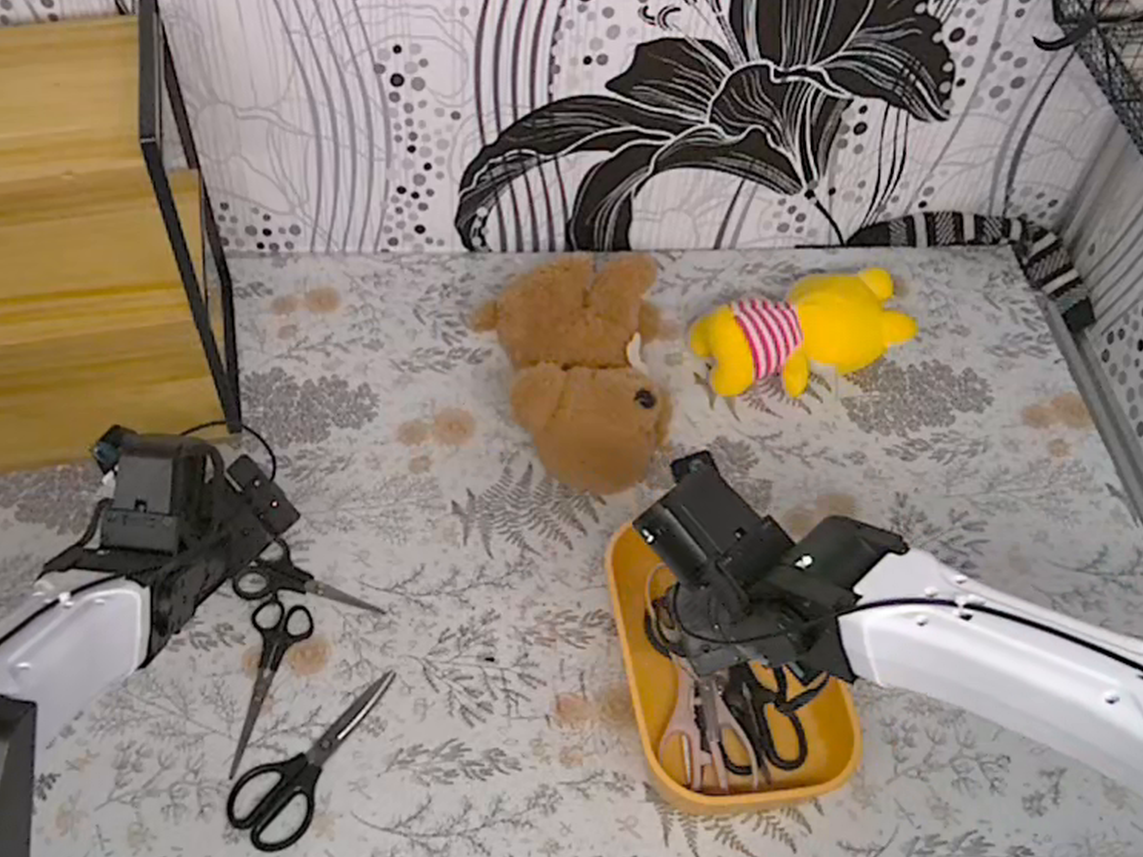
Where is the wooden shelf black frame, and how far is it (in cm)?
(43, 285), 98.8 cm
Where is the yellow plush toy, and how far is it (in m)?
(737, 345), 1.073 m
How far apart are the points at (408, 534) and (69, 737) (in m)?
0.324
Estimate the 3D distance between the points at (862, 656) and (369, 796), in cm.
43.9
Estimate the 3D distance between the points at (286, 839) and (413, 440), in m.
0.379
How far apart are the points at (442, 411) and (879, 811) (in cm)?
51.5
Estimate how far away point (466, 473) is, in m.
1.061
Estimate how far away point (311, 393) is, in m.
1.126
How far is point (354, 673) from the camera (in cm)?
93.3
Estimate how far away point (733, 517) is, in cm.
68.7
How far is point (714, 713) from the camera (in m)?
0.845
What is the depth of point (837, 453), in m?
1.073
